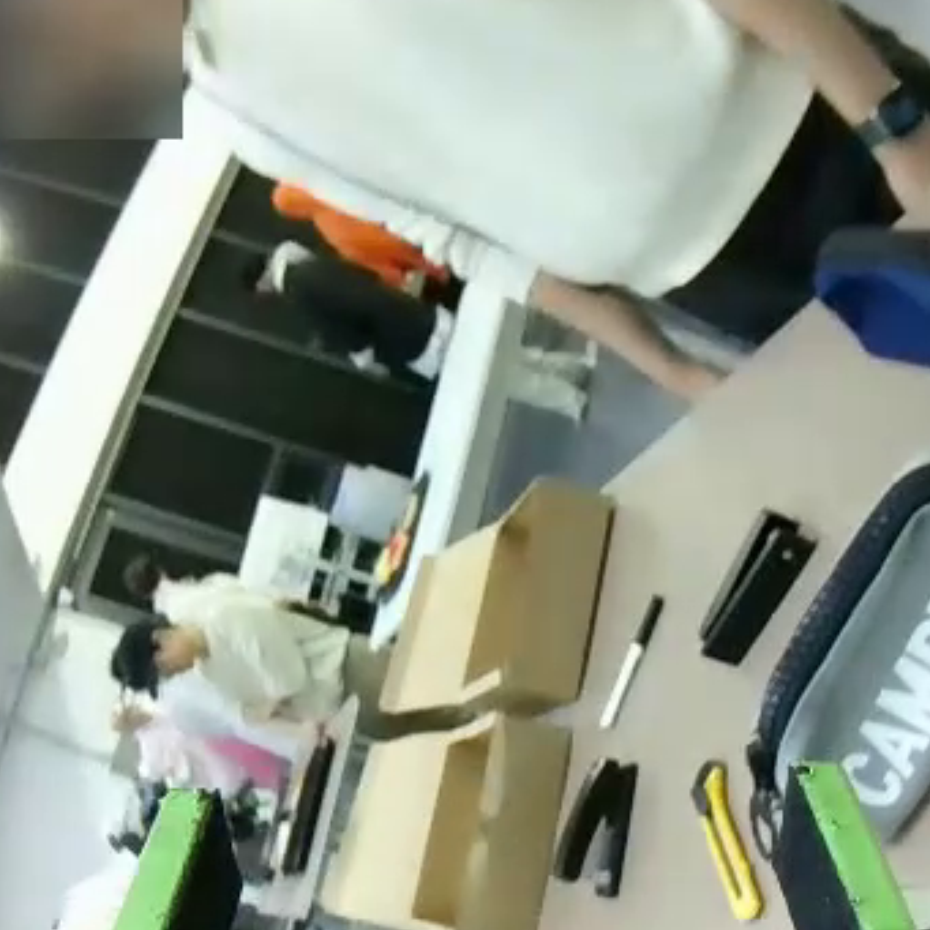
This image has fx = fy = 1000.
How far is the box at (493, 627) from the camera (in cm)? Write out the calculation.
Physical size ≈ 24.3 cm
Opposite edges: (478, 706), (519, 500)
Size in pixels = sqrt((519 - 478)^2 + (706 - 500)^2) = 210 px
Depth = focal length * physical size / size in pixels = 1000 * 24.3 / 210 = 115.7 cm
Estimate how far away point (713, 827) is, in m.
0.691
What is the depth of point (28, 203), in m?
5.334
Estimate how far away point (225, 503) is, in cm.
567.3
